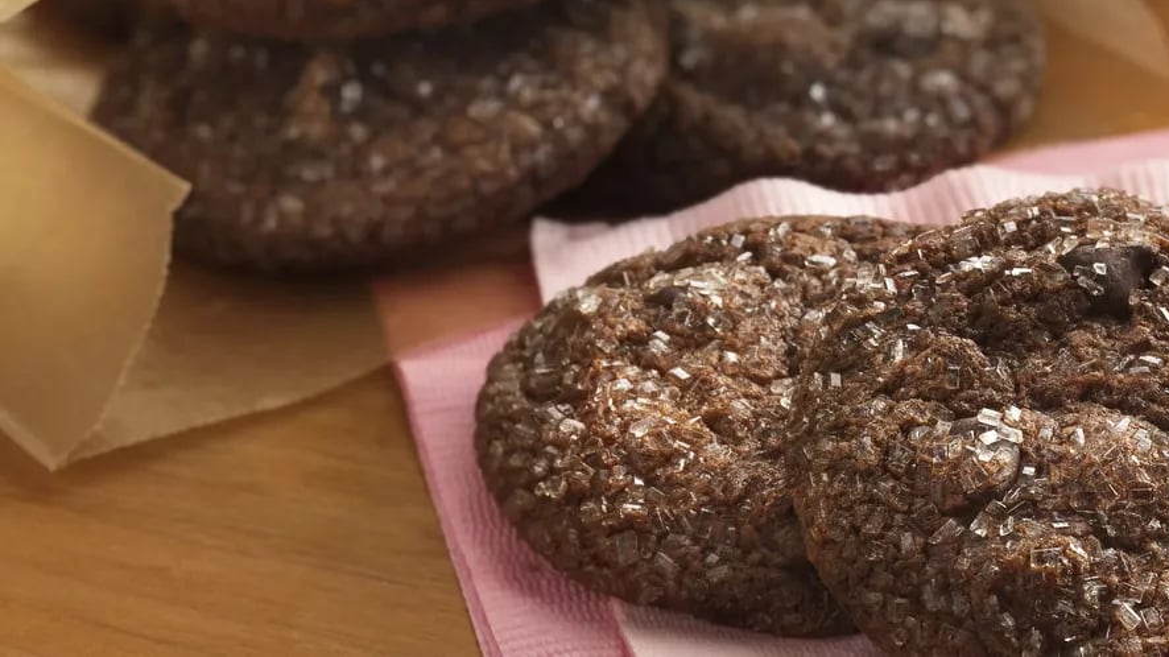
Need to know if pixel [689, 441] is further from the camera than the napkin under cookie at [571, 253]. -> No.
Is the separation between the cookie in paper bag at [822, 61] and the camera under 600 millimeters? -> Yes.
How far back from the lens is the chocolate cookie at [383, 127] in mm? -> Approx. 332 millimeters.
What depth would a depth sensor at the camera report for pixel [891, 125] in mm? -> Approx. 350 millimeters.
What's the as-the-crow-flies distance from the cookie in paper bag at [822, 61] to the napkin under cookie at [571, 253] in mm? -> Approx. 46 millimeters.
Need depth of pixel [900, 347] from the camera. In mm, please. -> Approx. 271 millimeters.
